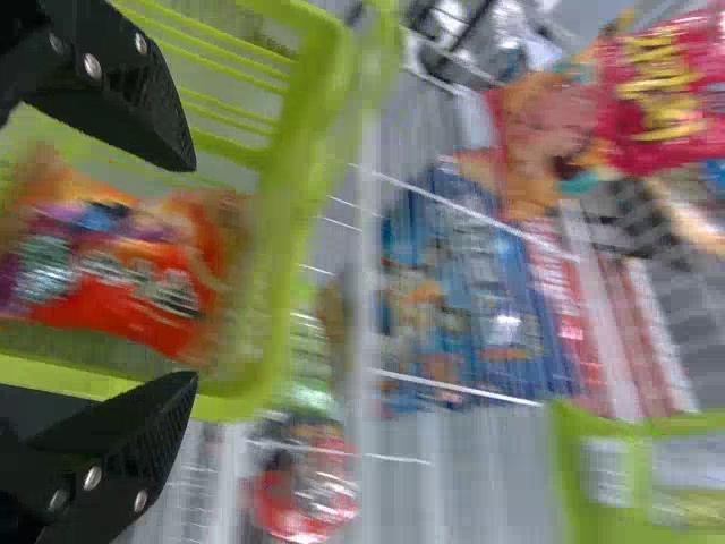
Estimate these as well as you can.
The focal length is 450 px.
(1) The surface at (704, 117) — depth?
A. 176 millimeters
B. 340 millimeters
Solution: B.
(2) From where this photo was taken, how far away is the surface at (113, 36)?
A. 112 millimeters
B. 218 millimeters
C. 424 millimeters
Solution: A.
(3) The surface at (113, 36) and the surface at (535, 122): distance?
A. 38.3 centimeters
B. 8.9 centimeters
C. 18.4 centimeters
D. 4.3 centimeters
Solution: A.
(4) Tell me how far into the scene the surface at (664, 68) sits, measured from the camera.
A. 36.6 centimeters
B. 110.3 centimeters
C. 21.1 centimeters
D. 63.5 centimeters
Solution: A.
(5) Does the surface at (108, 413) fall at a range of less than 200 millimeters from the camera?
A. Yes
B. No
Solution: A.
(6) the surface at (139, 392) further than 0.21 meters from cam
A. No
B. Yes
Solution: A.
